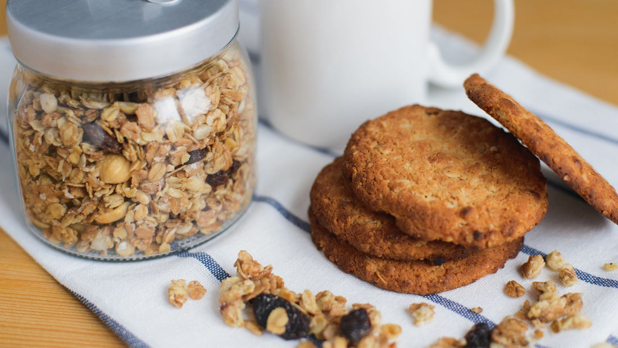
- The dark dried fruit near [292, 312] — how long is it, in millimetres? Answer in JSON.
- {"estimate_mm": 23}
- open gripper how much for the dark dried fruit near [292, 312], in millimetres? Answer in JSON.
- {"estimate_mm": 12}
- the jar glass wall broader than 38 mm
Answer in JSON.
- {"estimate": true}
